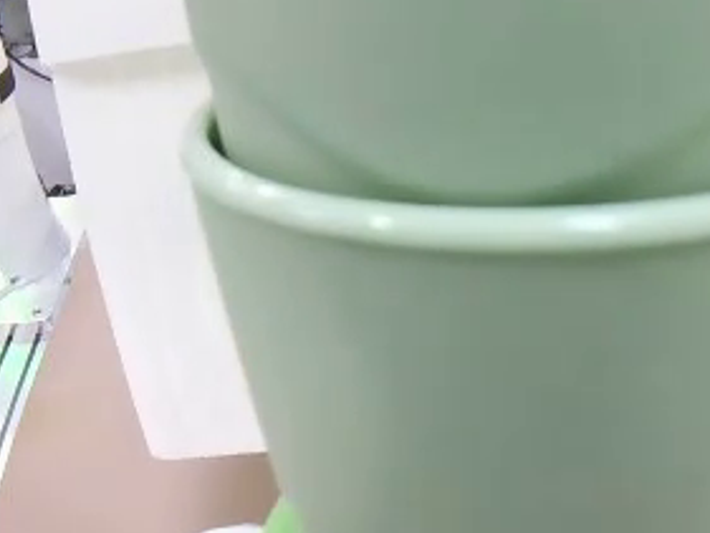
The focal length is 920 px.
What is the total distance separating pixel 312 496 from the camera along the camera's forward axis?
0.312 feet

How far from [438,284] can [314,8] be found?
0.075ft

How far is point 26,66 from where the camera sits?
7.937 ft

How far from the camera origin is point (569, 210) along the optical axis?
65 millimetres

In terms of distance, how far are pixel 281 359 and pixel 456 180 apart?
0.03 metres

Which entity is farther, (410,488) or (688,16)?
(410,488)

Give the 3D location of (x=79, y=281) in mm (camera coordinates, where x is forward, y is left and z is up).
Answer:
(641, 201, -14)

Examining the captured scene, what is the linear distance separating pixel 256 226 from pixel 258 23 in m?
0.02

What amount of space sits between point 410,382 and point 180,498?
1.353ft

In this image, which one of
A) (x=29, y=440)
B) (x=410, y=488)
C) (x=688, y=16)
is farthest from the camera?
(x=29, y=440)

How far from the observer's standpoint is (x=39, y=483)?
47.6cm

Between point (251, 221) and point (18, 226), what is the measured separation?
33.29 inches

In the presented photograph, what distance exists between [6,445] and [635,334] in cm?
72.8

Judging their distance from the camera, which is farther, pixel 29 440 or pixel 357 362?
pixel 29 440

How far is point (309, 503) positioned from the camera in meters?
0.10

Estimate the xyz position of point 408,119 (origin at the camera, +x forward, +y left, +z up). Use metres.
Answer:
(0.067, -0.004, 0.011)

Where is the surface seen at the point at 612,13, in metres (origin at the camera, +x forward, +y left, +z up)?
(0.059, -0.018, 0.017)

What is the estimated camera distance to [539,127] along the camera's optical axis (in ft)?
0.21

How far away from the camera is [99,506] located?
0.46 meters

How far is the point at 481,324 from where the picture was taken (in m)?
0.07

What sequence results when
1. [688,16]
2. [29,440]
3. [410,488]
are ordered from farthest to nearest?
[29,440] > [410,488] > [688,16]

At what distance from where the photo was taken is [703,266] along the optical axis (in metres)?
0.06
